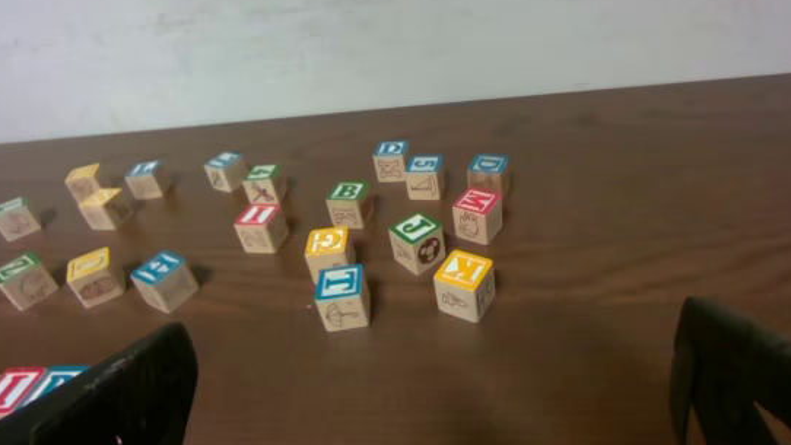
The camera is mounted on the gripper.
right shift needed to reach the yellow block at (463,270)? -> Yes.
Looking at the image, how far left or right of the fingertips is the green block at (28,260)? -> Left: 32.6cm.
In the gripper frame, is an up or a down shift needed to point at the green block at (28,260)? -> Down.
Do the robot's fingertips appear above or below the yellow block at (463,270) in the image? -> Below.
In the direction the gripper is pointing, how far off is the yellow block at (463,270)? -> 18.3cm.
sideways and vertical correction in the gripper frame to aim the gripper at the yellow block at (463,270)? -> Right: 2.6cm, down: 10.9cm.
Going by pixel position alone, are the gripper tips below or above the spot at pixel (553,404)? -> Above.
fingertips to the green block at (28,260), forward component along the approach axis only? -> 25.0cm.
